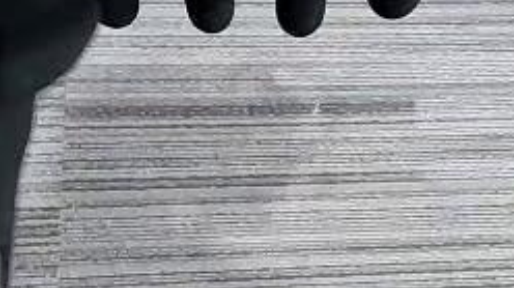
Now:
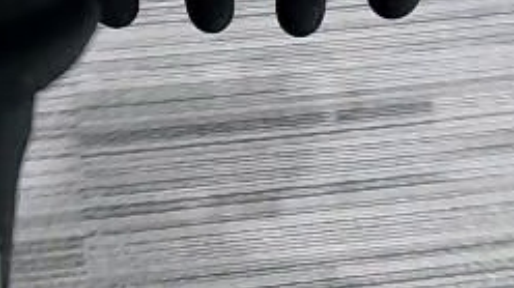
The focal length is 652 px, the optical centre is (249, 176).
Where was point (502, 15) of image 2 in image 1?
[491, 24]
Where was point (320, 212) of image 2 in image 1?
[296, 201]
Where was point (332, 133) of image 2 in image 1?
[315, 125]
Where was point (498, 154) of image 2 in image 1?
[476, 158]
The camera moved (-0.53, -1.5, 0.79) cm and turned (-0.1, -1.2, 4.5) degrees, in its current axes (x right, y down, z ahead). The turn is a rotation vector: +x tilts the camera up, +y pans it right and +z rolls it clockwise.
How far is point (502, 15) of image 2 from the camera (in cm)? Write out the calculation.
Match in image 1: (491, 24)
Lens distortion: small
Corrected for the turn = (491, 24) rotated by (0.1, 1.2, -4.5) degrees = (494, 2)
Parallax in y = 2 − 15 = -13 px
Pixels from centre = 2 − 176 = -174 px
Depth = (focal length × move down − pixels from centre × move ahead) / parallax = (652 × (-1.5) − (-174) × 0.79) / (-13) = (-978 − (-137.46)) / (-13) = -840.54 / (-13) = 64.7 cm
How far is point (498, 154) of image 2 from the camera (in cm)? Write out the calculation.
Match in image 1: (476, 158)
Lens distortion: small
Corrected for the turn = (476, 158) rotated by (0.1, 1.2, -4.5) degrees = (489, 138)
Parallax in y = 138 − 154 = -16 px
Pixels from centre = 138 − 176 = -38 px
Depth = (focal length × move down − pixels from centre × move ahead) / parallax = (652 × (-1.5) − (-38) × 0.79) / (-16) = (-978 − (-30.02)) / (-16) = -947.98 / (-16) = 59.2 cm
